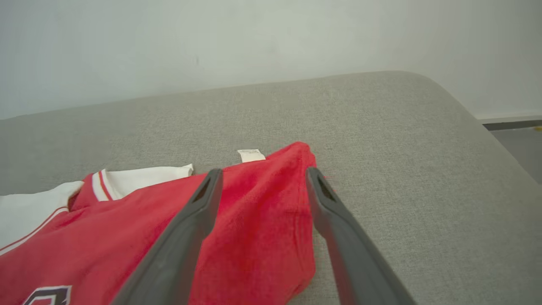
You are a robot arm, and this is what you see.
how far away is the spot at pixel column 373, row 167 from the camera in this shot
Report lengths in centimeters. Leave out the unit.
23.9

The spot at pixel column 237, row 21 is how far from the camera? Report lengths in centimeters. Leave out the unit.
43.3

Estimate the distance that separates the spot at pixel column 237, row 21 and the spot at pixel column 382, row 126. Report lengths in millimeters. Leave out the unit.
371

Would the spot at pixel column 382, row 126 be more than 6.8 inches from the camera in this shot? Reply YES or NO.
YES

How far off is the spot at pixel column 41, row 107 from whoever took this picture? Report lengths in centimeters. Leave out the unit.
57.1

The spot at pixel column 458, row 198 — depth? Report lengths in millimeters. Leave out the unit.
211

